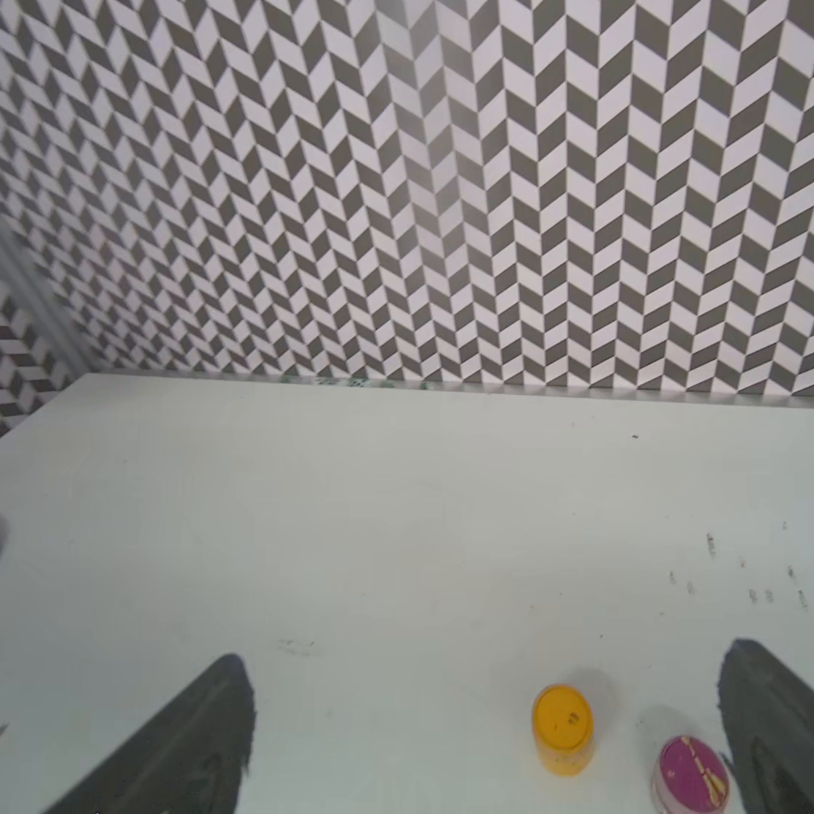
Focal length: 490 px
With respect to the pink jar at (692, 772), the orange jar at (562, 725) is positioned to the left in the frame.
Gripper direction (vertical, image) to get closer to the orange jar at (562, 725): down.
